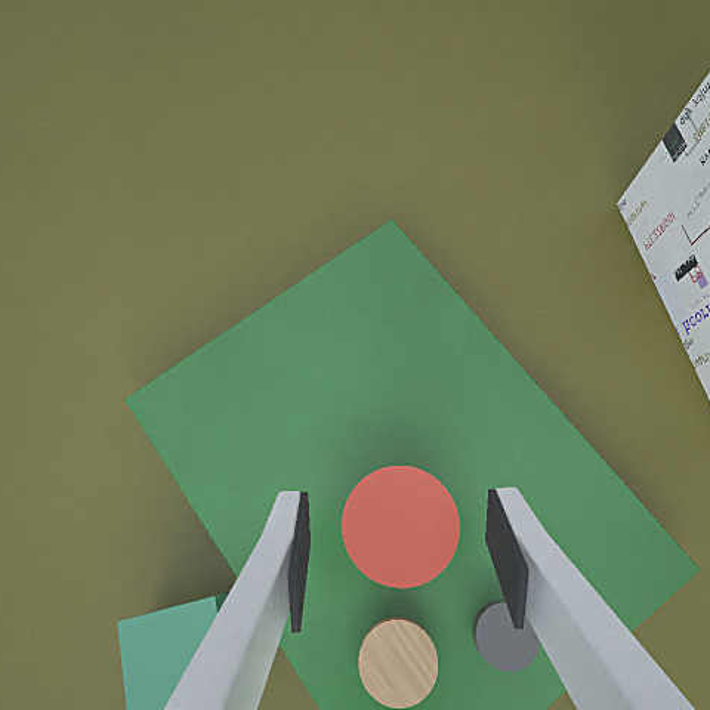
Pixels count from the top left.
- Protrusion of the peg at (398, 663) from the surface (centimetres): 0.7
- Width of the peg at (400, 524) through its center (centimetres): 3.7
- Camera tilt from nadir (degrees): 18
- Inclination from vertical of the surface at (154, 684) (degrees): 90
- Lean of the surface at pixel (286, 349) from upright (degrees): 90
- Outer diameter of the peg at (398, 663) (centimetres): 2.4
